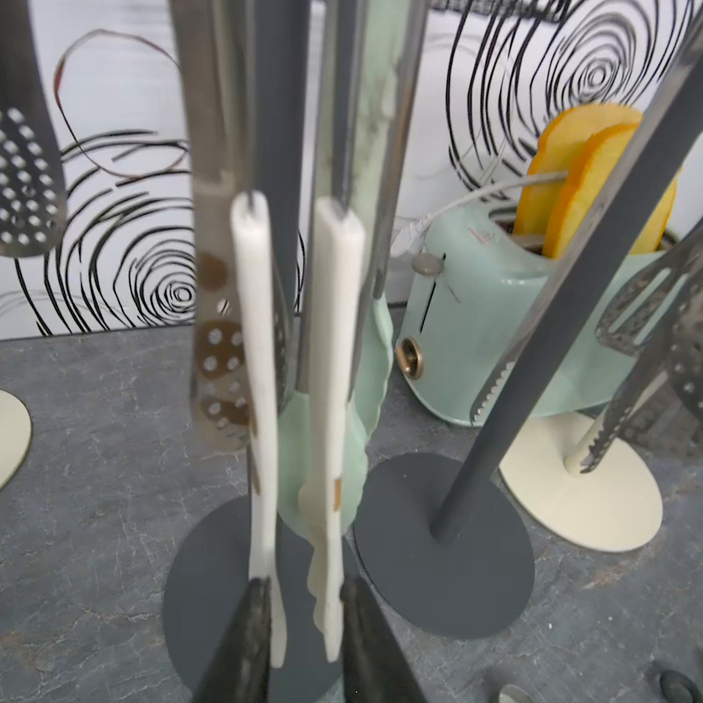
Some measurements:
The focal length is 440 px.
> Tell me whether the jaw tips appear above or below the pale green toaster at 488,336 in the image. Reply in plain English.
The jaw tips appear below the pale green toaster at 488,336 in the image.
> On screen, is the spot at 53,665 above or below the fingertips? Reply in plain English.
The spot at 53,665 appears below the fingertips in the image.
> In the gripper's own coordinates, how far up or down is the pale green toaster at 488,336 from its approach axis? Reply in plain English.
It's 6.1 cm down.
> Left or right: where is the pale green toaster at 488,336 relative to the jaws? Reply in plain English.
Hmm, right.
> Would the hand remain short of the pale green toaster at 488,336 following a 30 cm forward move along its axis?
Nope
